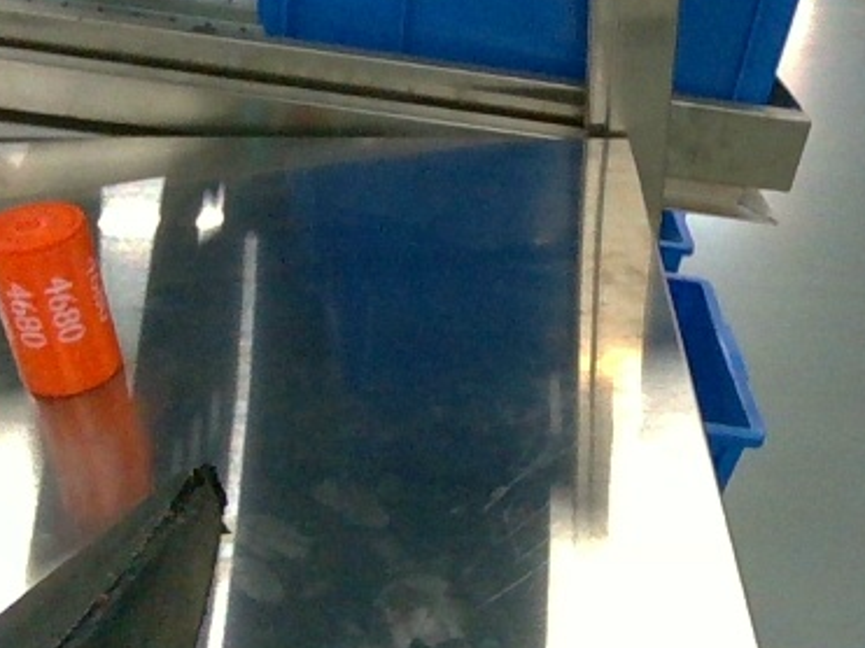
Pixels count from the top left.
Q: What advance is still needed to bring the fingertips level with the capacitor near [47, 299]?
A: Approx. 27.9 cm.
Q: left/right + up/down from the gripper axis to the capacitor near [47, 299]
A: Go 22.2 cm left and 14.7 cm down.
